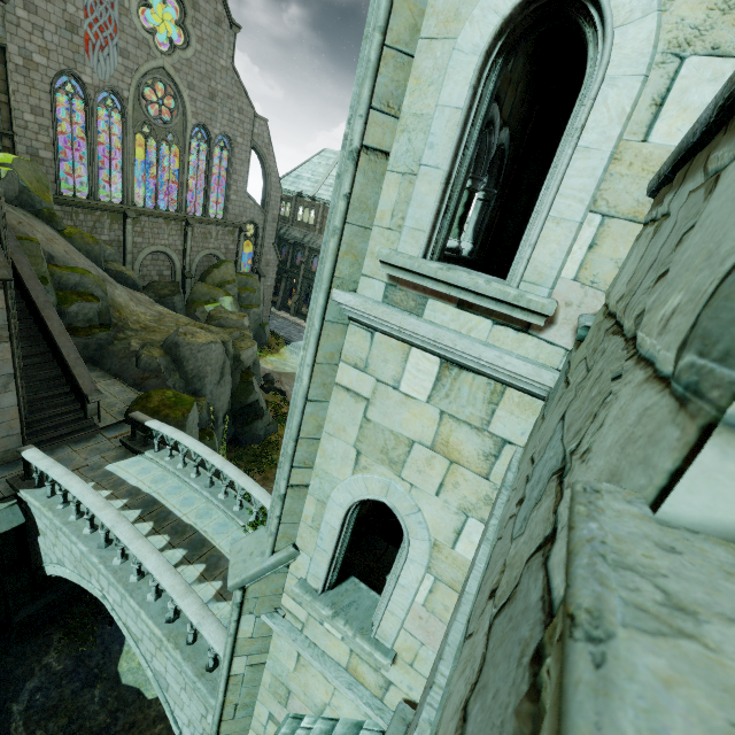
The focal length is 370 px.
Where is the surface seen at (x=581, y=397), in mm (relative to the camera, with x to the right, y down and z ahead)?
(731, 104, 1254)

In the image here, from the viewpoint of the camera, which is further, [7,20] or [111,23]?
[111,23]

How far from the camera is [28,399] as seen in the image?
42.1ft

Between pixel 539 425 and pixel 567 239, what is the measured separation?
135 centimetres

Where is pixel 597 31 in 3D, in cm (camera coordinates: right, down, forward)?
(149, -217, 238)

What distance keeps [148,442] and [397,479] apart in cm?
1291

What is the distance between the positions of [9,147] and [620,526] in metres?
31.4

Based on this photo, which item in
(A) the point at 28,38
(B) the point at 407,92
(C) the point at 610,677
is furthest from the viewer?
(A) the point at 28,38

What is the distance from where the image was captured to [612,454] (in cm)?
64

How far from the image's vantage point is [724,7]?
2.06 meters

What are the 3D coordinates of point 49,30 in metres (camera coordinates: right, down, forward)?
(-17.31, -18.37, 20.03)

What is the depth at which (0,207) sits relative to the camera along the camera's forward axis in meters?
9.88

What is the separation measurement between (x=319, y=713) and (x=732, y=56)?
8.16 m

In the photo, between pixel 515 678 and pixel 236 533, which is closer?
pixel 515 678

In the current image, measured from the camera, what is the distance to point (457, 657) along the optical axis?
1.37 metres

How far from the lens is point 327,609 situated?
4656 mm

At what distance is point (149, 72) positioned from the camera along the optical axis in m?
24.7

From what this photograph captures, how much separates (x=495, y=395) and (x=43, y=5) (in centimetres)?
3128

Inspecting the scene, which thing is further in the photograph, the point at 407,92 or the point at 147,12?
the point at 147,12

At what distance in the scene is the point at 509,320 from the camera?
2975 millimetres

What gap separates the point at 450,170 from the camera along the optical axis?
293 centimetres

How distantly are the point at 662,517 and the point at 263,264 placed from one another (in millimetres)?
42873

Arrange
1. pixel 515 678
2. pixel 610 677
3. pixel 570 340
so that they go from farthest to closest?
pixel 570 340 > pixel 515 678 > pixel 610 677
